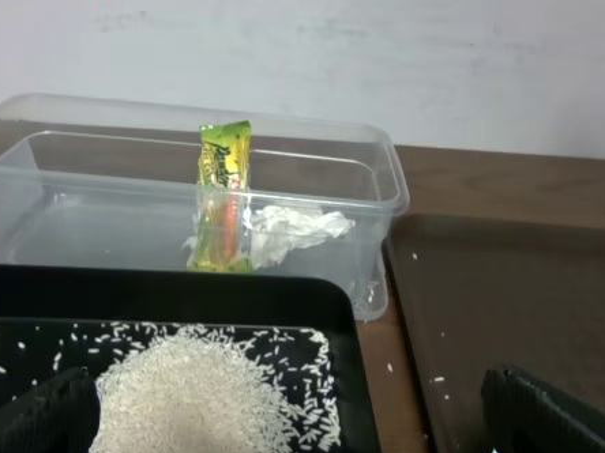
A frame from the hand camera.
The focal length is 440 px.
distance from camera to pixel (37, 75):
55 centimetres
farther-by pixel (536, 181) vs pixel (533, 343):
24 centimetres
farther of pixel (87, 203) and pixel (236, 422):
pixel (87, 203)
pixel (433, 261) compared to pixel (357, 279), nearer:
pixel (357, 279)
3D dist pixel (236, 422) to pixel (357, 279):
13 centimetres
